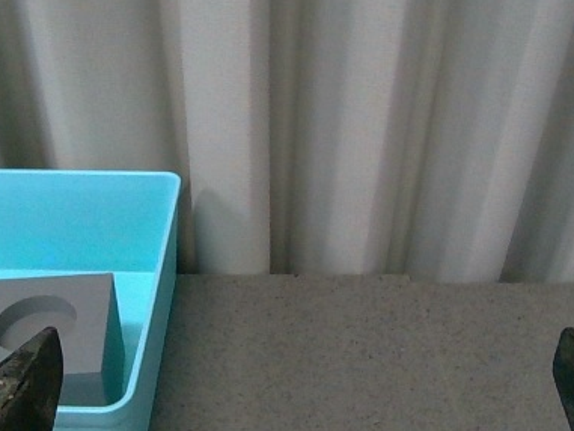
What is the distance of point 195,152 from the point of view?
50.0cm

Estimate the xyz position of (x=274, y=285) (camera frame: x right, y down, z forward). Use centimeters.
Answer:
(-1.2, 6.4, 54.6)

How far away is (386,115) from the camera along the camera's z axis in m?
0.48

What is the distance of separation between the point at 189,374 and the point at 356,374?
0.13 meters

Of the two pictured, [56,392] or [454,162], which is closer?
[56,392]

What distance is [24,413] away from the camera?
82 millimetres

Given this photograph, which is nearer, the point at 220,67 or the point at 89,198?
the point at 220,67

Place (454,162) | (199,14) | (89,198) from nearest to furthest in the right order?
1. (199,14)
2. (89,198)
3. (454,162)

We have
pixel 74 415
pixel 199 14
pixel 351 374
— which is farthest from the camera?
pixel 351 374

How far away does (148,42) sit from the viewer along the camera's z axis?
1.543 ft

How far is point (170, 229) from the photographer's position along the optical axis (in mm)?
433

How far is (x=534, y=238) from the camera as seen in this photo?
22.98 inches

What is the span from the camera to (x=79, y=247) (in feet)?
1.73

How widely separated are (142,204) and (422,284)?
264 mm

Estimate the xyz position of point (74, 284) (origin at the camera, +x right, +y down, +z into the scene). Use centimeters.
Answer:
(-14.5, 4.7, 40.0)

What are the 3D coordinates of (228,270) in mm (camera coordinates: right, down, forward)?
(-55, 51, 560)

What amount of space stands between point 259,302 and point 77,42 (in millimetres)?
260

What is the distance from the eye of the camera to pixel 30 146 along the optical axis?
52.0cm

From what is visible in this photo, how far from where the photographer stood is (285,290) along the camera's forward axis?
54.1 centimetres

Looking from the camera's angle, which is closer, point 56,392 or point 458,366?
point 56,392

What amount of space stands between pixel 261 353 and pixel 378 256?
0.16 m

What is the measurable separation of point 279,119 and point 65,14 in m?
0.19

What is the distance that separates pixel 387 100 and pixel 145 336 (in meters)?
0.26
